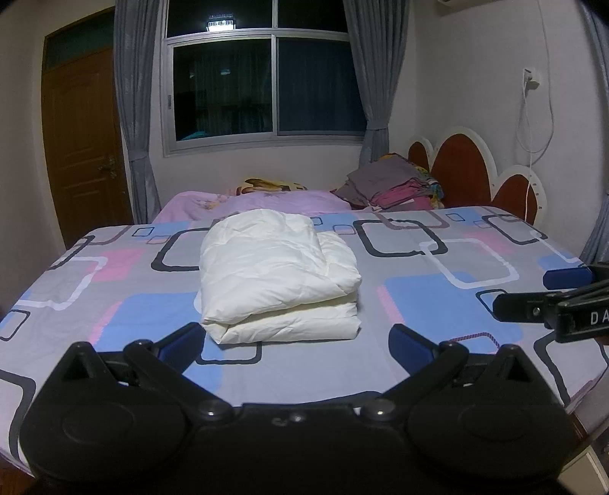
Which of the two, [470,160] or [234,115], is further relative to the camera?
[234,115]

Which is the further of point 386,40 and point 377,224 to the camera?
point 386,40

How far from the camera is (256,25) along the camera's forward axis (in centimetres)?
149.6

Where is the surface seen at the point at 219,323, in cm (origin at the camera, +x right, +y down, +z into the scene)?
(-10.7, 8.2, 34.3)

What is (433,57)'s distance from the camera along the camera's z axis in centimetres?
157.4

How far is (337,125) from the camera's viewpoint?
6.544 feet

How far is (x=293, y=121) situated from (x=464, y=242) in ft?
5.499

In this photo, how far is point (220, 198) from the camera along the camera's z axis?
1256mm

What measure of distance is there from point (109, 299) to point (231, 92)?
6.105 feet

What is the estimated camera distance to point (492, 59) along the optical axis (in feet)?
3.509

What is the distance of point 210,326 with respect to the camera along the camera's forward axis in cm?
34.0

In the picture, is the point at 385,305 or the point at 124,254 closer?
the point at 385,305

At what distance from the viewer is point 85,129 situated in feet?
4.705

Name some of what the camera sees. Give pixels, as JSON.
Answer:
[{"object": "folded cream-white padded jacket", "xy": [276, 278]}]

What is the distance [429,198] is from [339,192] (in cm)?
63.0

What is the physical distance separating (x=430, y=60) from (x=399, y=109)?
1.699 ft

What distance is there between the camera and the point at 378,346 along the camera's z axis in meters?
0.342

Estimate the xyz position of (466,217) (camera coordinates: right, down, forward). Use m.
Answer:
(0.578, -0.147, 0.864)
